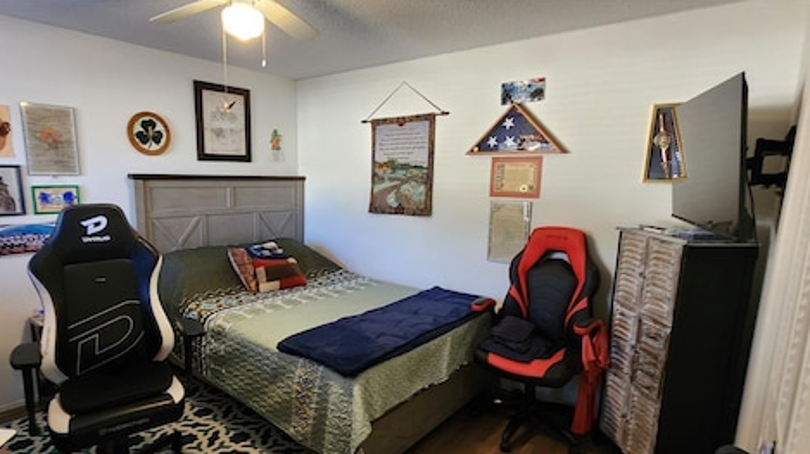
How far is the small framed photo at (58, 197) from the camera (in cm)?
282.6
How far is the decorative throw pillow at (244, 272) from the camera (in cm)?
335.4
